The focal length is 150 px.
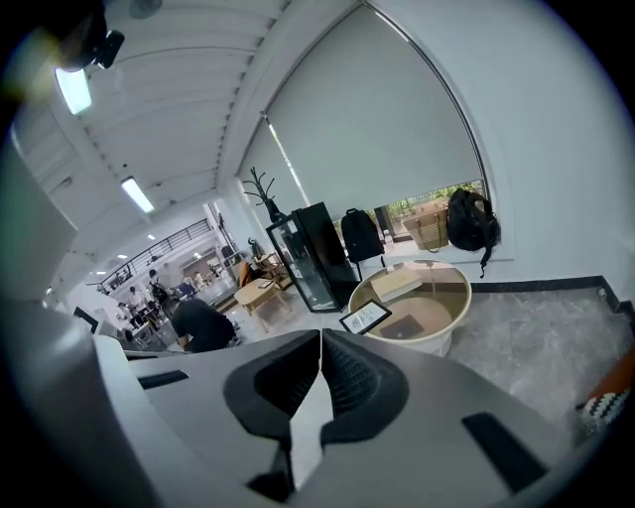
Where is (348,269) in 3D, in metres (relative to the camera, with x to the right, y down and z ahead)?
(0.329, 0.165, 1.661)

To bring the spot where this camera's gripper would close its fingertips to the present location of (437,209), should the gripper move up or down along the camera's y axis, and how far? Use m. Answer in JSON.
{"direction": "up", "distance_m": 0.388}

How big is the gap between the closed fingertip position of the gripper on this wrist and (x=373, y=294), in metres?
0.799

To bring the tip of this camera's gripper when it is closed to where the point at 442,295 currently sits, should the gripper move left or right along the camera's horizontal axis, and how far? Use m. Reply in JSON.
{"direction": "right", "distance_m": 0.605}

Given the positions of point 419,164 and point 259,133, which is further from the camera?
point 259,133

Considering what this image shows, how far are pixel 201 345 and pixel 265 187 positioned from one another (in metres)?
2.540

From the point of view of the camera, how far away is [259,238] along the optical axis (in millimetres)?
3294

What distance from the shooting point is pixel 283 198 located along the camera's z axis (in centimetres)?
226.2

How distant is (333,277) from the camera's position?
1.471 m

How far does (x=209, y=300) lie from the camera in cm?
325.3

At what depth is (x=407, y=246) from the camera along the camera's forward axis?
1.271m

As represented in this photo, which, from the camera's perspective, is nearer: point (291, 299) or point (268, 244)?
point (291, 299)

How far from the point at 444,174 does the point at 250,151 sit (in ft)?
9.489

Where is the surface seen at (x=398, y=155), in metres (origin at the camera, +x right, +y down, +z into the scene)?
(0.637, -0.806, 1.000)

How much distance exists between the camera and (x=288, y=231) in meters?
1.348

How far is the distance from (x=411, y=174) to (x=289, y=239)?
119.9 centimetres

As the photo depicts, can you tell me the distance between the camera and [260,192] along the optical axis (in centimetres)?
162.4

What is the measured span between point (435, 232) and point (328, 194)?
1.165 meters

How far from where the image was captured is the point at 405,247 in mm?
1270

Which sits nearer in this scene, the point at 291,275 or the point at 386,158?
the point at 386,158

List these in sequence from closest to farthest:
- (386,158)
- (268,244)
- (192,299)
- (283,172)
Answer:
(386,158) < (192,299) < (283,172) < (268,244)

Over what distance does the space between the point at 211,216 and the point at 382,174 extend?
5.117 meters

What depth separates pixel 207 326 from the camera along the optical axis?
1.340m

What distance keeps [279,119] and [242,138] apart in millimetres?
876

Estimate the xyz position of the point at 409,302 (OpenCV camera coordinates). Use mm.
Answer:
(443, 234, 659)

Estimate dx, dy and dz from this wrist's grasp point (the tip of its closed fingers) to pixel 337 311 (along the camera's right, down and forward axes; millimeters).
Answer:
(200, 542, 1413)

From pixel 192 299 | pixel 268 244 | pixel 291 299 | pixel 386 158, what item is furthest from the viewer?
pixel 268 244
